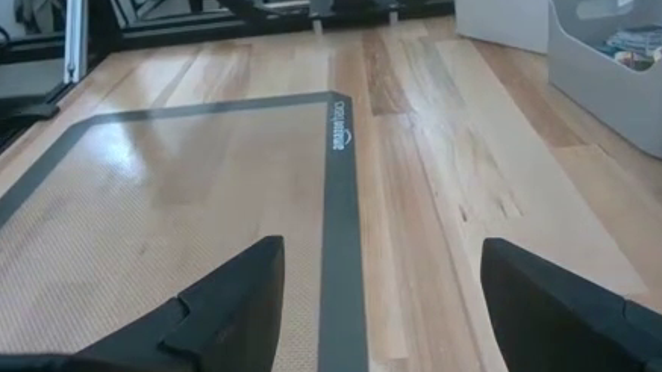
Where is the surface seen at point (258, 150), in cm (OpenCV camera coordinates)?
(-6.3, -3.1, 42.8)

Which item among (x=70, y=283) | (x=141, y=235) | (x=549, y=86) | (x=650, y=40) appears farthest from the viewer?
(x=549, y=86)

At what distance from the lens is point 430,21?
660 mm

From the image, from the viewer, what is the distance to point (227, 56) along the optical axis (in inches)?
25.01

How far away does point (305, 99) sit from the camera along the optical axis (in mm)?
503

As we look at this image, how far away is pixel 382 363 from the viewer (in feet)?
0.79

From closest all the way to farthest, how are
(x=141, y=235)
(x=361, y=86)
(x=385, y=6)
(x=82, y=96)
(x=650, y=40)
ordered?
(x=141, y=235)
(x=650, y=40)
(x=361, y=86)
(x=82, y=96)
(x=385, y=6)

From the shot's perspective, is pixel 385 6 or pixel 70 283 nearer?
pixel 70 283

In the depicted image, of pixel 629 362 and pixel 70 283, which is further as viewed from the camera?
pixel 70 283

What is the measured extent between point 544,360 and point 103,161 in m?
0.44

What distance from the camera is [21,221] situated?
14.85 inches

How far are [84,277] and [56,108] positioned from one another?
308 millimetres

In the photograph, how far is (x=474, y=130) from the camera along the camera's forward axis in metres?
0.41

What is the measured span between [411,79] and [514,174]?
0.19m

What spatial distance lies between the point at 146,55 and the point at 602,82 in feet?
1.87

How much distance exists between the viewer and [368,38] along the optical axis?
636mm

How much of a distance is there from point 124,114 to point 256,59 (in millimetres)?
178

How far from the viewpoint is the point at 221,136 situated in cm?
45.7

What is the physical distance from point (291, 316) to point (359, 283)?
0.144ft

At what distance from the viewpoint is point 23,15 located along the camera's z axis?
3.15 m

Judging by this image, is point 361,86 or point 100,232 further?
point 361,86

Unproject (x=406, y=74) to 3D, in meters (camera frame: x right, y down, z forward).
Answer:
(0.082, -0.120, 0.526)

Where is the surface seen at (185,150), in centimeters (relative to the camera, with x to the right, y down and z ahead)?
(-13.0, -3.2, 44.2)
